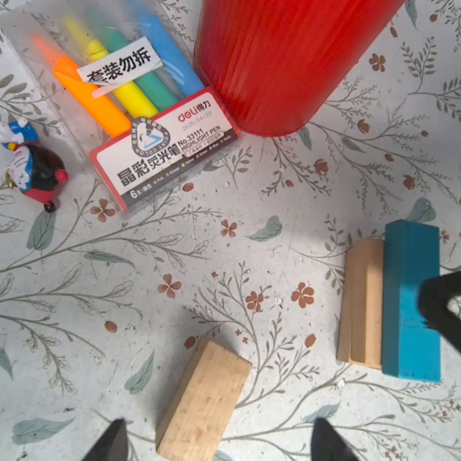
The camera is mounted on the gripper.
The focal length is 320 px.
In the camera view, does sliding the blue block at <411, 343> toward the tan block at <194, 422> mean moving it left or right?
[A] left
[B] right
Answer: [A]
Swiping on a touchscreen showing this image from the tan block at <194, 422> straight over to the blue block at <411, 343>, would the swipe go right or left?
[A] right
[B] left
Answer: [A]
